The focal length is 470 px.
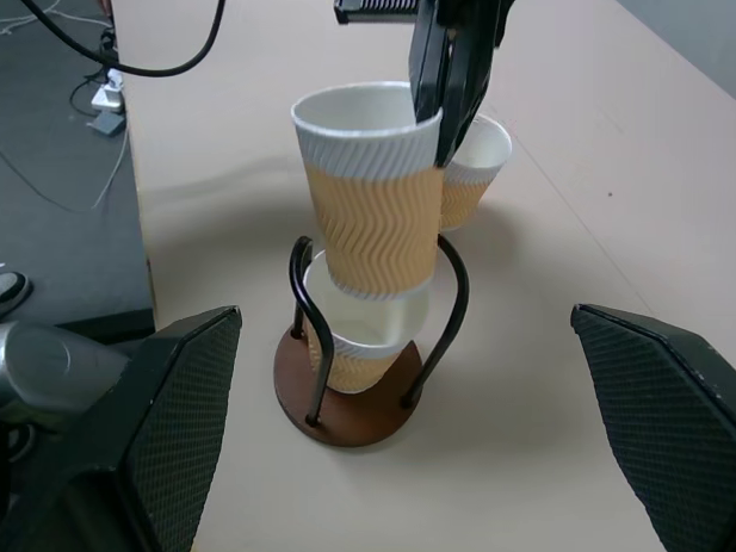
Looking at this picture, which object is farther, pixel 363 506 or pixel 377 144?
pixel 363 506

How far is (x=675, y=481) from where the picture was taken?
7.2cm

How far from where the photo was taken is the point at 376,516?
0.930 feet

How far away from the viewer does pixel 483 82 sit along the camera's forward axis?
0.203 metres

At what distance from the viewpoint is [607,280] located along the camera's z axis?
42.8cm

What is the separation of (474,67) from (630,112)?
1.692 ft

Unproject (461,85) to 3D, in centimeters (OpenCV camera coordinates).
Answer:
(3.9, -7.9, 19.5)

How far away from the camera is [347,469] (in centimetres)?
29.6

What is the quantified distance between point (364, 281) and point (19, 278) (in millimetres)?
1229

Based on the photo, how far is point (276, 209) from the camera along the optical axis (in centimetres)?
40.5

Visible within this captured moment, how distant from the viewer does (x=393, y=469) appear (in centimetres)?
30.1

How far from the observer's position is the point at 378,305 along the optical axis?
23.6 cm

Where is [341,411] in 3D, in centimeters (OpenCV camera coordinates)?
(-1.7, 8.8, 30.7)

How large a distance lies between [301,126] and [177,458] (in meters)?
0.138

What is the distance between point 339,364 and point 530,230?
263 millimetres

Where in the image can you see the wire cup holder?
(352, 401)

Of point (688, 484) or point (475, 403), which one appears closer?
point (688, 484)

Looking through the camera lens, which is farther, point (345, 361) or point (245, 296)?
point (245, 296)
